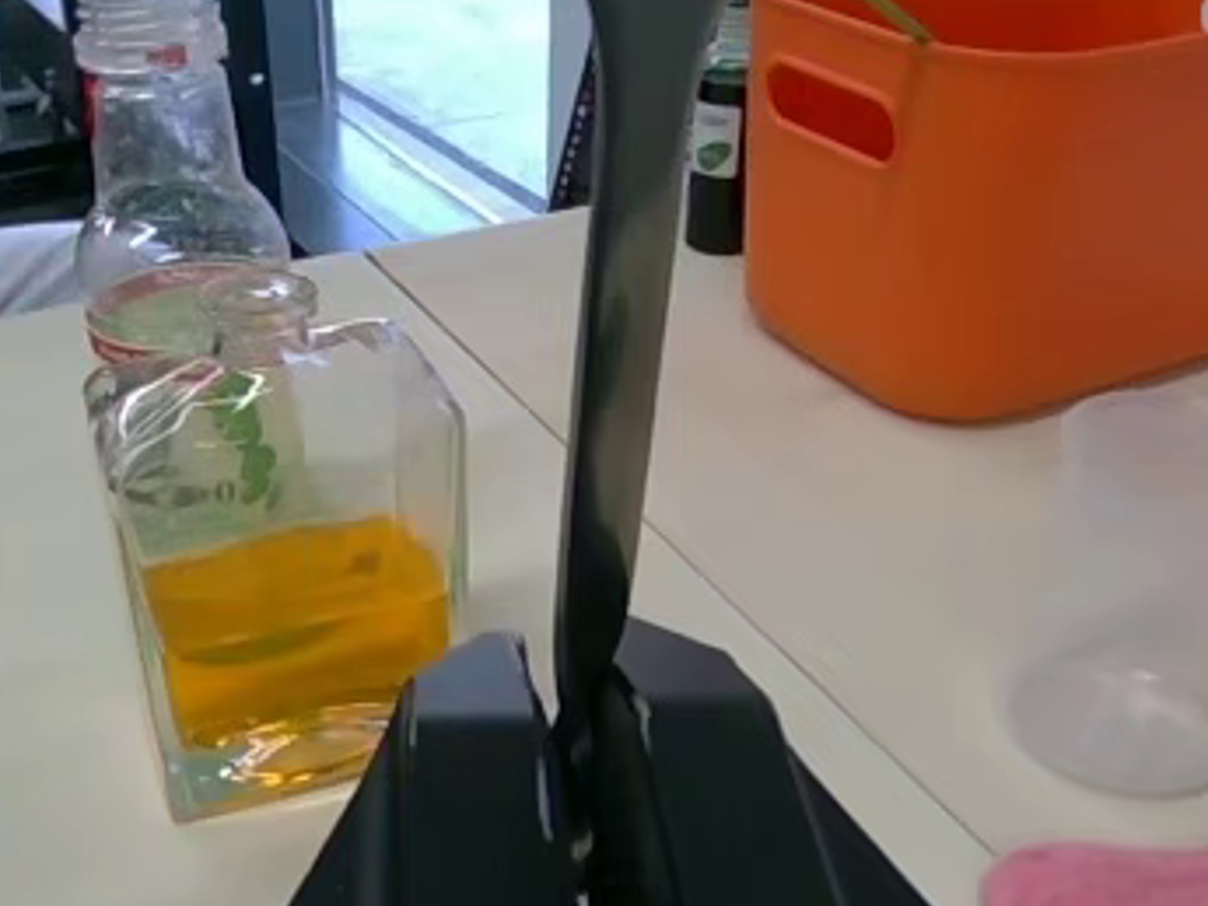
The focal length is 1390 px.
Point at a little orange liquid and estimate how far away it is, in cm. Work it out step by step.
Location: (295, 631)
Endpoints: (170, 686), (450, 624)
Apparent size = √((450 - 170)² + (686 - 624)²) = 287 px
Real size ≈ 7.6 cm
Depth = focal length × real size / apparent size = 1390 × 7.6 / 287 = 36.8 cm
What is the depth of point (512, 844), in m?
0.068
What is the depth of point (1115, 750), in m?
0.375
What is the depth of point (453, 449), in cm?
34.9
